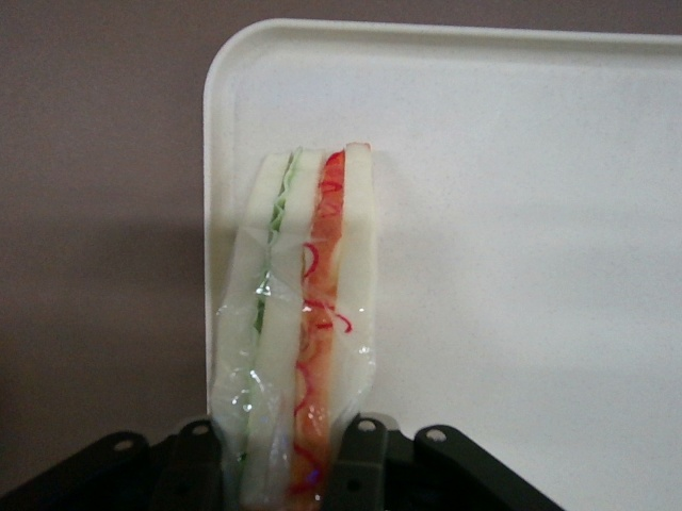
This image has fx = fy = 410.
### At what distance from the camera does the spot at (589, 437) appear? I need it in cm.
I'd estimate 21.1 cm.

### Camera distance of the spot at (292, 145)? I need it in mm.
About 192 mm from the camera.

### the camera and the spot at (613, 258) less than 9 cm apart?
No.

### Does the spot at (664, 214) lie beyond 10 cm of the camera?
Yes.

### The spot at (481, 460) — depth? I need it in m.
Somewhere near 0.102 m.

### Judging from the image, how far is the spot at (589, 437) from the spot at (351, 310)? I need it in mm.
Best guess: 164 mm.

